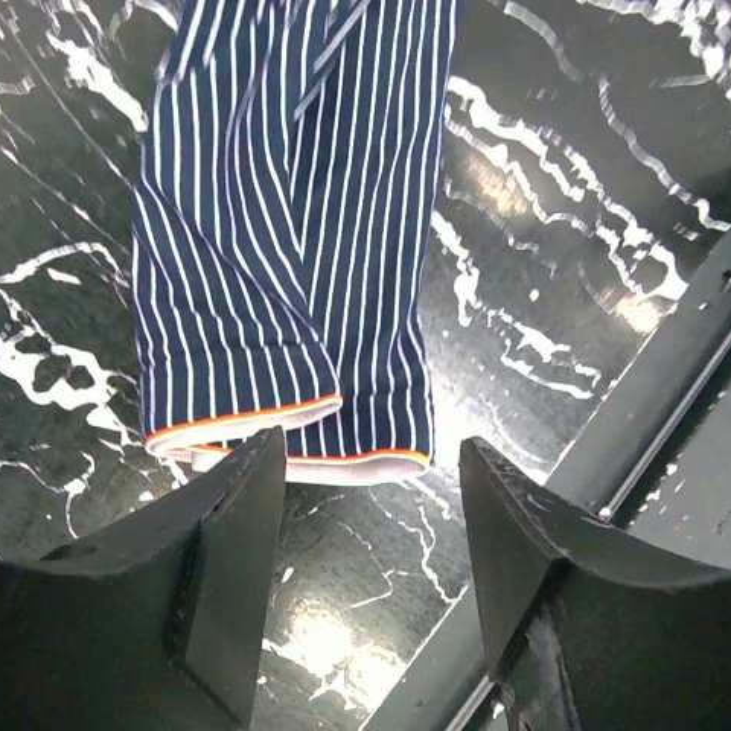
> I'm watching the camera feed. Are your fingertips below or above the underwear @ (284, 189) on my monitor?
below
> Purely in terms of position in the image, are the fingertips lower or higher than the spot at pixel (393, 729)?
higher
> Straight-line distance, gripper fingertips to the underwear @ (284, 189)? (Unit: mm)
about 106 mm
